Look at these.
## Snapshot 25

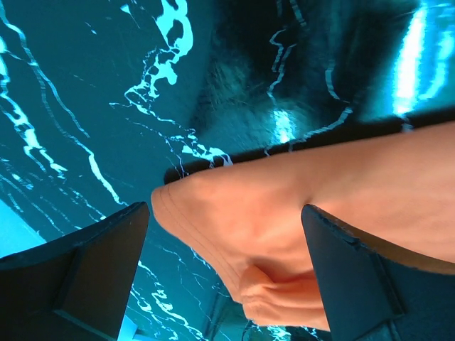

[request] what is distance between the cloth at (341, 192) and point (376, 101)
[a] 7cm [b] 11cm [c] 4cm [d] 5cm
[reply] d
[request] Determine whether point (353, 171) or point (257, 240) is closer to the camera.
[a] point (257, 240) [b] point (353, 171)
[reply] b
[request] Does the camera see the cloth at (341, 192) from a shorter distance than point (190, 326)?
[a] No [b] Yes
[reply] b
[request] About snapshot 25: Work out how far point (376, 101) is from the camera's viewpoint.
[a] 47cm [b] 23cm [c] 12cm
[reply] c
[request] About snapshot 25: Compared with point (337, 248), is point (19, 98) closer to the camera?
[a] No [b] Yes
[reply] a
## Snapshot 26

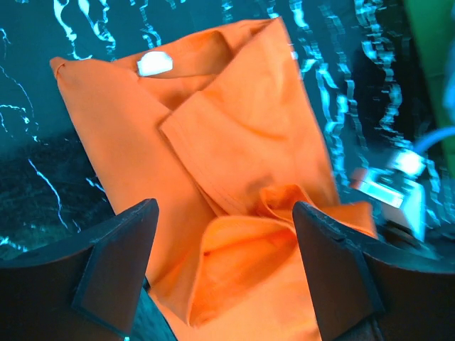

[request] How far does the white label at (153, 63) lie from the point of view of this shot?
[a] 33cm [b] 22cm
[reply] b
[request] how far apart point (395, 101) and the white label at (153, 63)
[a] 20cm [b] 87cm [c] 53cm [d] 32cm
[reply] d
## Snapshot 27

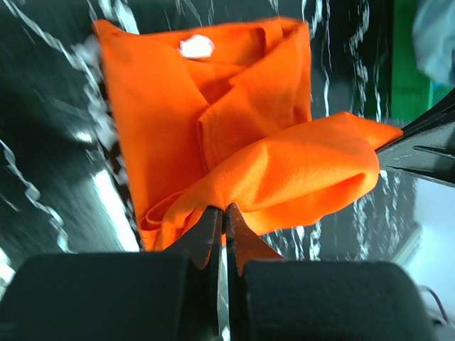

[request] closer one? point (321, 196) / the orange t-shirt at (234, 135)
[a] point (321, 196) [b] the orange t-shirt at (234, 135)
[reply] a
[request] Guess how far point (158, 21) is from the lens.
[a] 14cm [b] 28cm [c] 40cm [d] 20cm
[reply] d
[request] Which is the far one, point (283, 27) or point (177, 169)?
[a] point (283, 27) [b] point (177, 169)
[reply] a
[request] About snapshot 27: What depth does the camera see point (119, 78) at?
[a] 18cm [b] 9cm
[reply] a
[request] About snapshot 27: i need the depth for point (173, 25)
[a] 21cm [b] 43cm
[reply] a
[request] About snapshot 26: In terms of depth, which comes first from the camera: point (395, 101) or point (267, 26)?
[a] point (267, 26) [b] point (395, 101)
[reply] a
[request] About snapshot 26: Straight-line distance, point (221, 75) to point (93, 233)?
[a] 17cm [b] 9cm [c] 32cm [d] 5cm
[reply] a
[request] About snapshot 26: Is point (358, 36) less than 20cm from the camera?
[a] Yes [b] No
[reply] b
